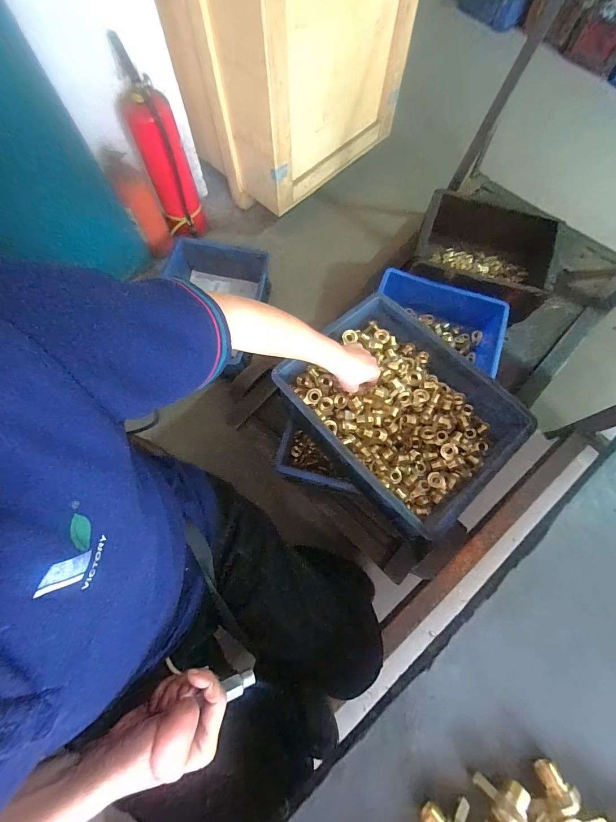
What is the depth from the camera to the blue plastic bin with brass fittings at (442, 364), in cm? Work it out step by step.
Edge pixels: (280, 363), (458, 520)
Physical size across the view: about 47.1 cm
Apparent size = sqrt((458 - 280)^2 + (520 - 363)^2) = 237 px
Focal length: about 340 px
Depth = focal length * physical size / apparent size = 340 * 47.1 / 237 = 67.6 cm
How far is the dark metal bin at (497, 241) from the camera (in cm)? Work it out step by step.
Edge pixels: (415, 243), (548, 280)
Physical size across the view: about 39.5 cm
Apparent size = sqrt((548 - 415)^2 + (280 - 243)^2) = 138 px
Depth = focal length * physical size / apparent size = 340 * 39.5 / 138 = 97.3 cm
